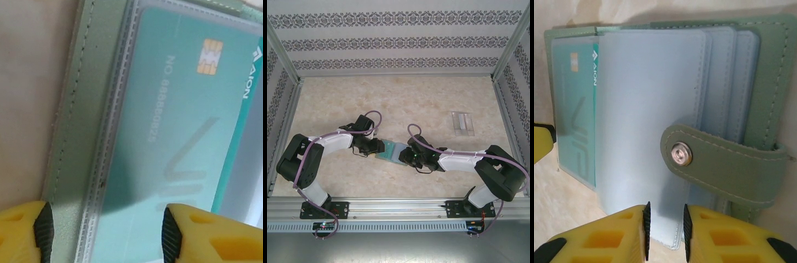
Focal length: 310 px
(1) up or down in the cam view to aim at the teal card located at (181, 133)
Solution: up
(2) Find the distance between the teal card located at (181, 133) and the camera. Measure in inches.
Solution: 4.0 inches
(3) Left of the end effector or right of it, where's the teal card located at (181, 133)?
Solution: right
